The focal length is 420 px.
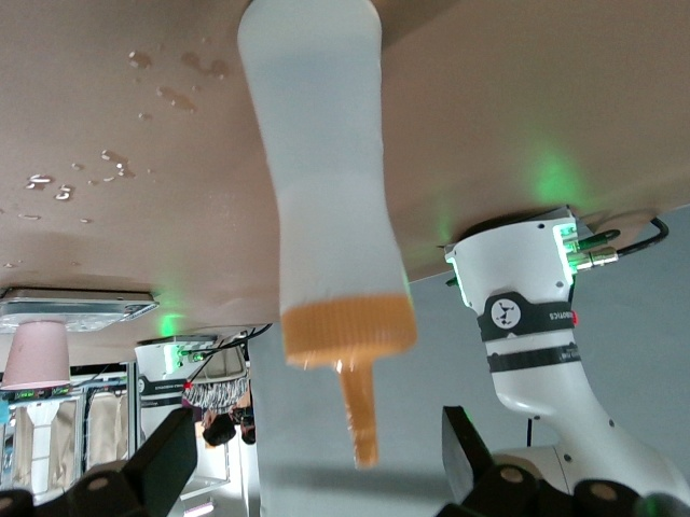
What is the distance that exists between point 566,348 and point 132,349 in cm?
127.2

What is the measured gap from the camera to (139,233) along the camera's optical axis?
0.43m

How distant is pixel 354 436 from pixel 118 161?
25.4 centimetres

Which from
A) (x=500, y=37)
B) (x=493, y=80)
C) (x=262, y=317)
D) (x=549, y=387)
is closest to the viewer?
(x=500, y=37)

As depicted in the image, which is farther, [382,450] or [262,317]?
[382,450]

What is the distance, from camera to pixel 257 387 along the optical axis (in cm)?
217.1

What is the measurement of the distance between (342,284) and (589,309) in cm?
125.7

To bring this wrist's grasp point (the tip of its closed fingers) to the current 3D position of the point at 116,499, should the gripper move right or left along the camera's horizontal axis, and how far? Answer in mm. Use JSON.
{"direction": "left", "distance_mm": 43}

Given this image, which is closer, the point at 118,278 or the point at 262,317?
the point at 118,278

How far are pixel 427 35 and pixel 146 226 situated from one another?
0.32 meters

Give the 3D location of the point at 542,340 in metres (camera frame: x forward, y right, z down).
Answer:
(0.505, 0.238, 0.098)

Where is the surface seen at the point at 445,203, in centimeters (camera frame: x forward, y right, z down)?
(46.3, 10.9, -6.3)

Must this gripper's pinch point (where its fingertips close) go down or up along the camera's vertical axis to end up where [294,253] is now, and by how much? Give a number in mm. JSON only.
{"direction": "up", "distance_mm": 62}

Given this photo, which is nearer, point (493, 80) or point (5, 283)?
point (493, 80)

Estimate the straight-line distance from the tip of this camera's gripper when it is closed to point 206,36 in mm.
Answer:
182

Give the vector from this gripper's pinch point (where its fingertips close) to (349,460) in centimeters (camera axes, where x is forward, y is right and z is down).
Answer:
(156.5, 2.0, 77.5)

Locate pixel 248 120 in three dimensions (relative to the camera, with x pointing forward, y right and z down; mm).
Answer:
(269, -64, -91)

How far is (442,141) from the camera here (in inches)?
13.02

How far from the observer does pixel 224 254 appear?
0.53 metres

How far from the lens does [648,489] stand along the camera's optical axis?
0.45 metres

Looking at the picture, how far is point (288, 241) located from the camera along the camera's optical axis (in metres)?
0.17

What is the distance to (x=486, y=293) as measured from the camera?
548mm

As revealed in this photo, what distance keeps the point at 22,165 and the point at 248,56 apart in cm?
20.1

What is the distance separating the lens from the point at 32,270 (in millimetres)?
489

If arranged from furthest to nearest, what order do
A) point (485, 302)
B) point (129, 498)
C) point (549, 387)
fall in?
point (485, 302), point (549, 387), point (129, 498)

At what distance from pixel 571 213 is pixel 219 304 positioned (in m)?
0.65

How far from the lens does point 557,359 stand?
1.641ft
